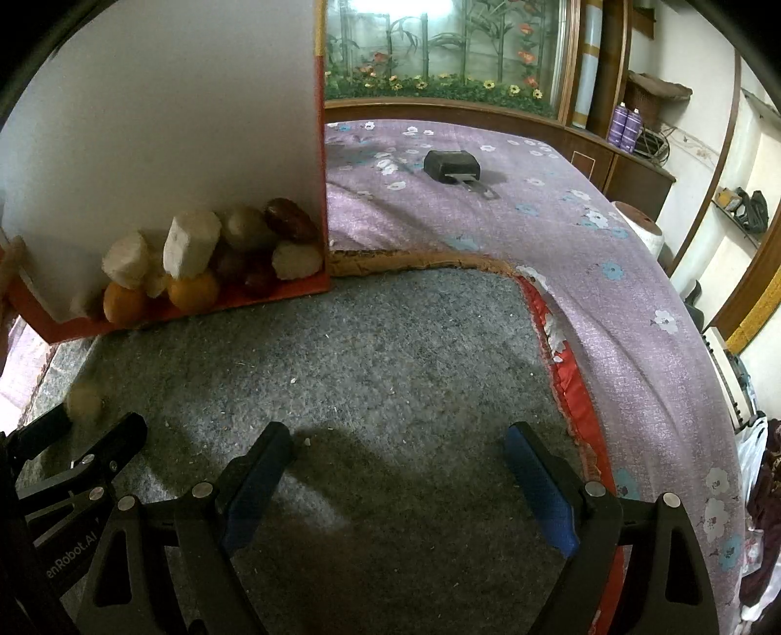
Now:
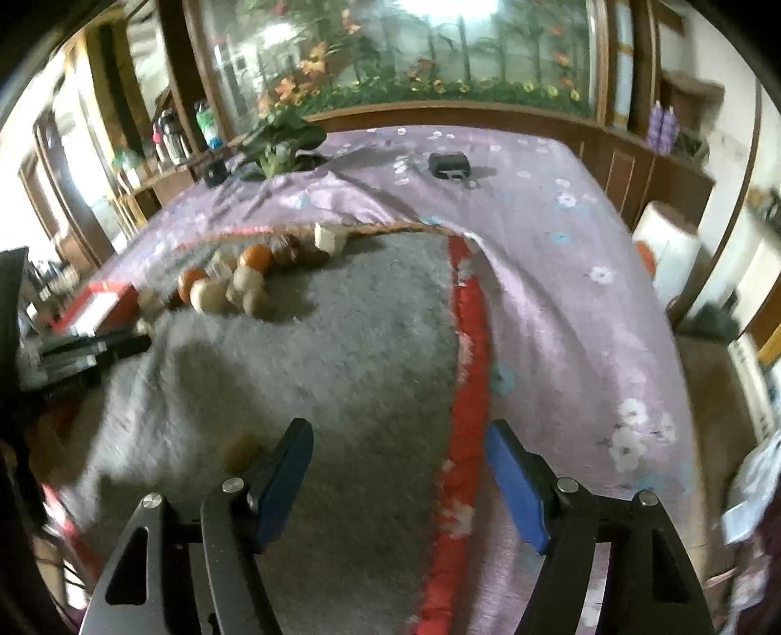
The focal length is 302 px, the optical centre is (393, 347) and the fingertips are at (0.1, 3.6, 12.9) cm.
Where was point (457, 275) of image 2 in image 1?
[548, 344]
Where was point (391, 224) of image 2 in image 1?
[420, 253]
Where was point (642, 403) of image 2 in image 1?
[725, 471]
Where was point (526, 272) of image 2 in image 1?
[602, 324]
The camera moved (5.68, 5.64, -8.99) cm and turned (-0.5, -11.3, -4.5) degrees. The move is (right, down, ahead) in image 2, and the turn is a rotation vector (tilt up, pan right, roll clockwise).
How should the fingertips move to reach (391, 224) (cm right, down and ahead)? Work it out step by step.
In image 1: (420, 253)
Lens distortion: small
Corrected for the turn = (420, 253) rotated by (0.5, 11.3, 4.5) degrees = (490, 251)
Disparity in x = 490 - 391 = 99 px
Pixels from centre = 490 - 393 = 97 px
Depth = (focal length * move right - pixels from centre * move ahead) / disparity = (302 * 5.68 - 97 * (-8.99)) / 99 = (1715.36 - (-872.03)) / 99 = 2587.39 / 99 = 26.1 cm
Right of the camera ≈ -0.2 cm
Down from the camera ≈ -11.4 cm
Offset = (right, down, depth) - fingertips = (-0.2, -11.4, 26.1) - (0.1, 3.6, 12.9) = (-0.3, -15.0, 13.2) cm
Between the fingers? no
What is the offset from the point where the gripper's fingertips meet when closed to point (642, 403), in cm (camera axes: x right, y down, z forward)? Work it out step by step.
In image 1: (725, 471)
Lens distortion: too large to triangulate
Depth by eye ≈ 13.4 cm
Right of the camera ≈ 15.1 cm
Down from the camera ≈ 3.4 cm
Offset = (right, down, depth) - fingertips = (15.1, 3.4, 13.4) - (0.1, 3.6, 12.9) = (15.0, -0.2, 0.5) cm
Between the fingers? no
